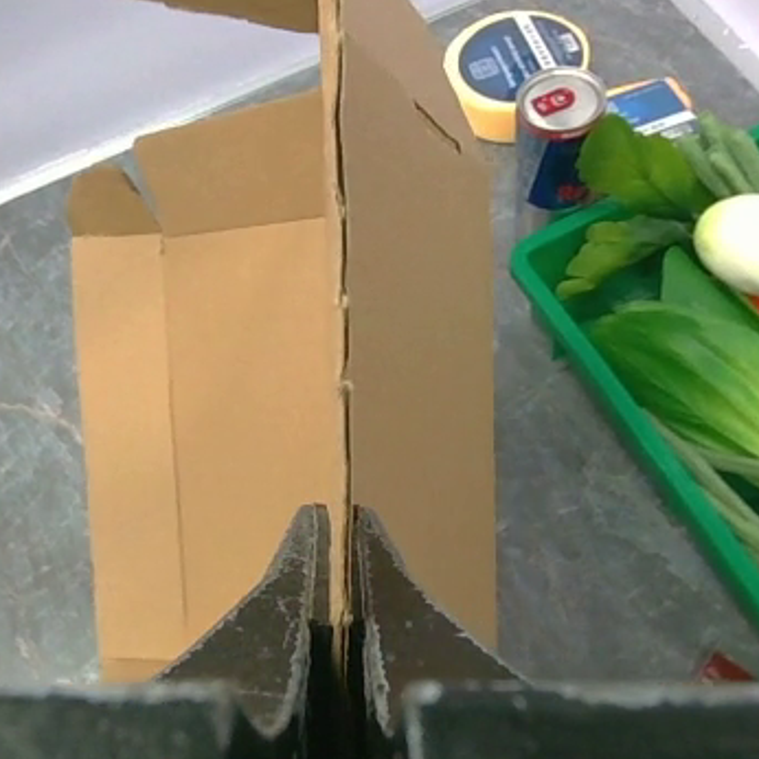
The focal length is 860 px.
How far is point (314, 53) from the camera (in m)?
0.799
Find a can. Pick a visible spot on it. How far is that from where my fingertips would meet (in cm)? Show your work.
Where the fingertips would meet: pixel (336, 525), depth ≈ 14.9 cm
Can: pixel (560, 102), depth ≈ 49.8 cm
Ahead = object depth - fingertip depth = 49.8 - 14.9 = 34.9 cm
Right of the fingertips ≈ 12.5 cm
Down from the fingertips ≈ -20.4 cm
Total distance = √(ahead² + right² + down²) = √(34.9² + 12.5² + (-20.4)²) = 42.3 cm
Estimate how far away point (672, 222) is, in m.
0.516
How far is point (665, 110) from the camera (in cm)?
60.9
